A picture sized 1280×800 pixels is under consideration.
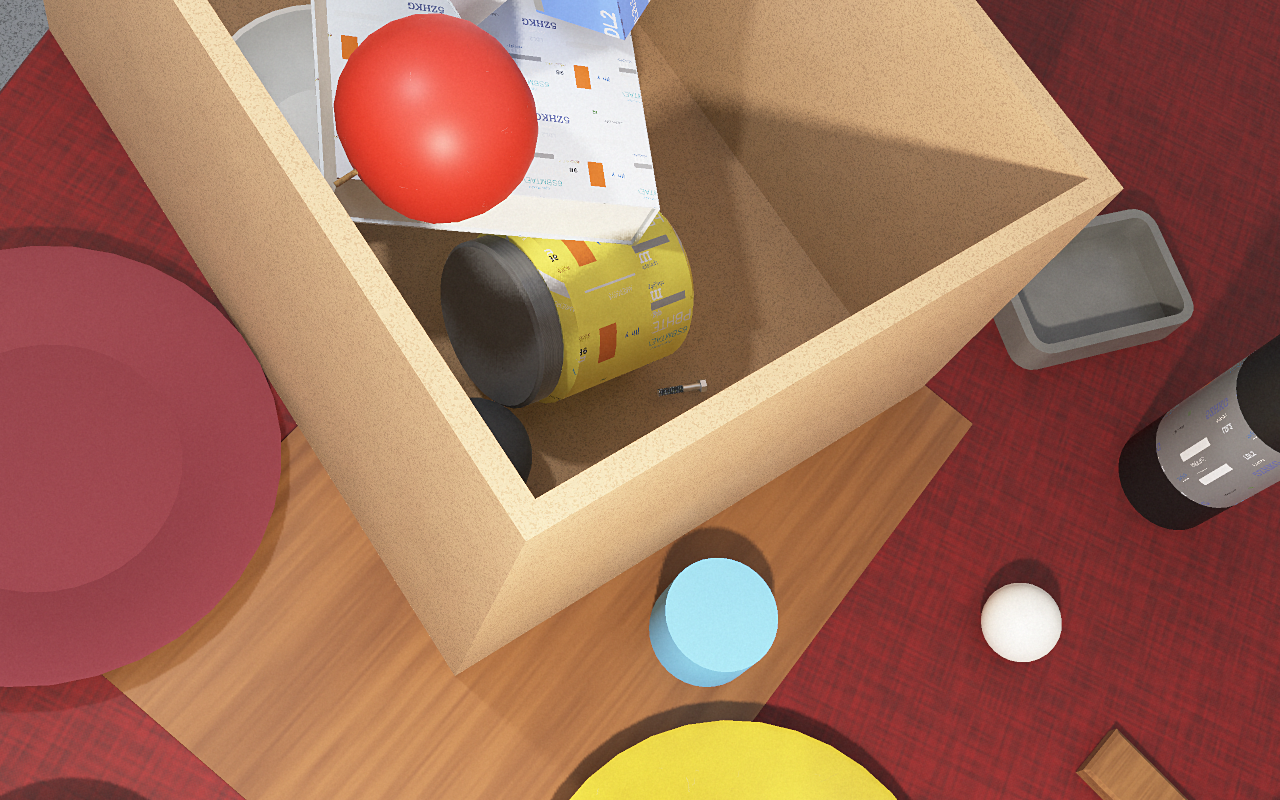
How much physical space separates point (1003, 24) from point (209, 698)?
2.010ft

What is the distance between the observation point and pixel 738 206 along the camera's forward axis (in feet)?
2.82

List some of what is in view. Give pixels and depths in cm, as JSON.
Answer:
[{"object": "cylinder", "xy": [713, 622], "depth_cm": 73.3}, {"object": "tray", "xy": [1097, 295], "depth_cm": 89.2}]

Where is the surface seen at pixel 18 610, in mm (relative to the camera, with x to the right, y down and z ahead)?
(-277, 94, 691)

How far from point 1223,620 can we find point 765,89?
376 millimetres

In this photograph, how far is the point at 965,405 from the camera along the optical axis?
0.85 metres

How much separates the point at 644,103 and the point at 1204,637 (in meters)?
0.42

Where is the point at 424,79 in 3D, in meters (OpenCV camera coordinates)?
(-0.081, -0.121, 0.585)

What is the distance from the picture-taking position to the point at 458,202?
60.7 centimetres

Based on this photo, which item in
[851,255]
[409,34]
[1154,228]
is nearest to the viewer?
[409,34]

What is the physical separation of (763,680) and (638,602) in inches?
2.86

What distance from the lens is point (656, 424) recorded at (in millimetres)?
799

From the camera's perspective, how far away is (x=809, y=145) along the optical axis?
805mm

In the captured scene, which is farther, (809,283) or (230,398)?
(809,283)

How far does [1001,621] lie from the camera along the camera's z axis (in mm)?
771

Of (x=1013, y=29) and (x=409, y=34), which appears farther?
(x=1013, y=29)

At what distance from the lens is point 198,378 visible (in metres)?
0.75

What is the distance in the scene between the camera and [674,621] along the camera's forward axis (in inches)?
28.69
